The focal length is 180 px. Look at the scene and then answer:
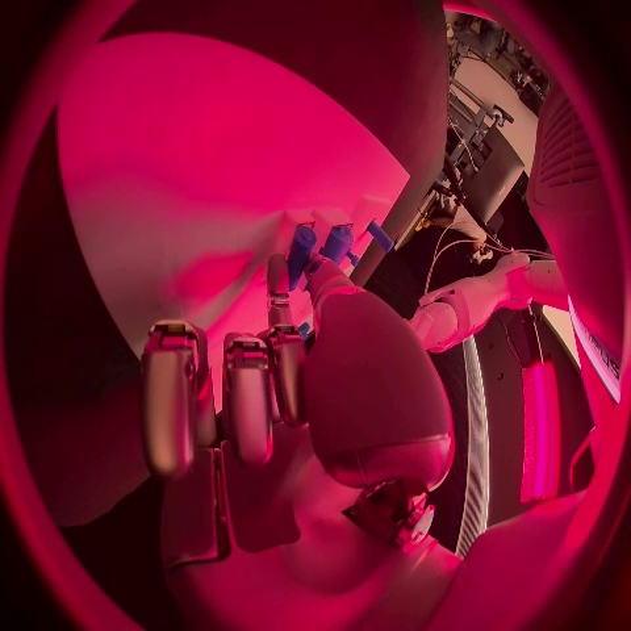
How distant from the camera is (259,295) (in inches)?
6.10

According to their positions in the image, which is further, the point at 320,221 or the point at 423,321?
the point at 423,321

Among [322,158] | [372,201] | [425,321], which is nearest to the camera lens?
[322,158]

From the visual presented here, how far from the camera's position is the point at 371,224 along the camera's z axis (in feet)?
0.75

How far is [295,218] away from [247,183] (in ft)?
0.13

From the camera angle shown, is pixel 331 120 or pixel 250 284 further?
pixel 250 284

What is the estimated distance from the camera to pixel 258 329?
20.0 cm

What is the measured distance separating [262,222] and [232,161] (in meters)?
0.04

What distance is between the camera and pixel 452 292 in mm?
316

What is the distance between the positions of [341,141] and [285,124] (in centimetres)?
5.0

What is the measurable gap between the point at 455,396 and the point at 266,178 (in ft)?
8.40

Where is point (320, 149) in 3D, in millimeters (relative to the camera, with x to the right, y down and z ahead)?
(6, -83, 92)

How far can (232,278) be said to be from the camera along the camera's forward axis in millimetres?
112

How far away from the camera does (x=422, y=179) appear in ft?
1.14

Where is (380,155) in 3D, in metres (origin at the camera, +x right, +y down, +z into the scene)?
(0.070, -0.128, 0.142)

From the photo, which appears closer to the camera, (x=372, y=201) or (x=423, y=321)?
(x=372, y=201)

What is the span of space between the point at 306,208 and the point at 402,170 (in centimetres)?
19.8

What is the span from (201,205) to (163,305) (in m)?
0.05

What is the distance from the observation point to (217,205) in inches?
2.81

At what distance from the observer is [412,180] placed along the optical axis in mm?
284

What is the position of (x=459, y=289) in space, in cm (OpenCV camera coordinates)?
(33.1, -4.4, 31.0)

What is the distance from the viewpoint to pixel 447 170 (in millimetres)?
503

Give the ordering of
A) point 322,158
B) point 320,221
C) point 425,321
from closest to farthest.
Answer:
point 322,158 < point 320,221 < point 425,321
